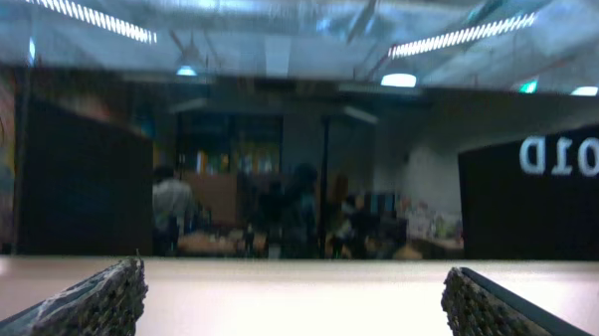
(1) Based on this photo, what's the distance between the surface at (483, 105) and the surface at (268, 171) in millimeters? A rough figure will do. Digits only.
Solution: 604
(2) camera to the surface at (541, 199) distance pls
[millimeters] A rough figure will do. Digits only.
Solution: 794
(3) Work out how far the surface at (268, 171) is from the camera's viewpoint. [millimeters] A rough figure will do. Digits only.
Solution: 835
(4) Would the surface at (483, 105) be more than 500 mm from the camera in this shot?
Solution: Yes.
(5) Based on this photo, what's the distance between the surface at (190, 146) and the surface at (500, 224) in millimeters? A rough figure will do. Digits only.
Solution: 799
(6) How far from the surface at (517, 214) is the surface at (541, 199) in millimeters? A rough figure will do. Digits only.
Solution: 74
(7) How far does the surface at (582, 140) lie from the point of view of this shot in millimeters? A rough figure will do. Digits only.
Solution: 810
